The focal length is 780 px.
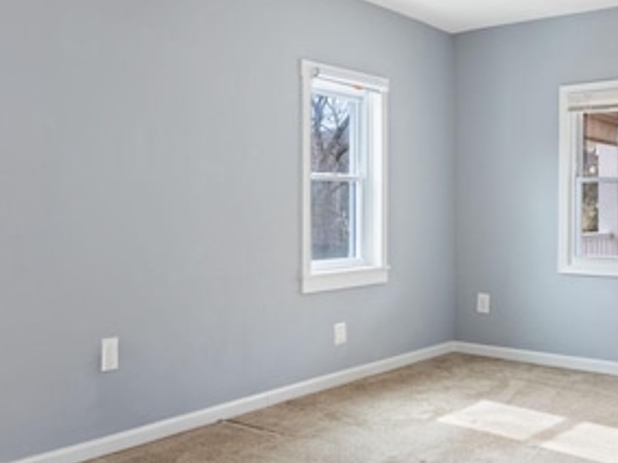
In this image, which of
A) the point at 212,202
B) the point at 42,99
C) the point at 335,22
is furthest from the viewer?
the point at 335,22

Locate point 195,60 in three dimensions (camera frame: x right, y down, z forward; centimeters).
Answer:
(-58, -86, 388)

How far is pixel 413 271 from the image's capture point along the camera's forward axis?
5.57m

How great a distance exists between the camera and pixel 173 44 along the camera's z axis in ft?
12.3

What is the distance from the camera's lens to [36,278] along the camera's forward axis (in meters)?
3.18

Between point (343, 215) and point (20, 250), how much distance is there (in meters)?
2.44

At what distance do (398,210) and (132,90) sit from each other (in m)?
2.39

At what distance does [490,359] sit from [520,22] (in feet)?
7.94

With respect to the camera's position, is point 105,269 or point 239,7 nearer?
point 105,269

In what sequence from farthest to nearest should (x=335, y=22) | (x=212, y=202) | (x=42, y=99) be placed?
(x=335, y=22) > (x=212, y=202) > (x=42, y=99)

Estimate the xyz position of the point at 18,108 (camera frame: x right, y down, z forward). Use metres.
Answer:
(-1.18, -0.50, 3.08)

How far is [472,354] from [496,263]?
0.70 metres

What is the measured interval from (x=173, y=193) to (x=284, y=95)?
1.03 meters

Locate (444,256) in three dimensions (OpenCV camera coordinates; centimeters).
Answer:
(100, 18, 591)

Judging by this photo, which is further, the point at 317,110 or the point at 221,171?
the point at 317,110

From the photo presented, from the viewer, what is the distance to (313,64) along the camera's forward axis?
15.1 feet

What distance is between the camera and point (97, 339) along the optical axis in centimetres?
344

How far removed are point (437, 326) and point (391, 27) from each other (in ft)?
7.21

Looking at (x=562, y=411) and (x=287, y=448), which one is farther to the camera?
(x=562, y=411)

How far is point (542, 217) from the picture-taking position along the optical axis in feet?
18.5

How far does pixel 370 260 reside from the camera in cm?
522

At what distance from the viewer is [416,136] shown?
219 inches

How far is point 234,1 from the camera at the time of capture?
13.4 feet
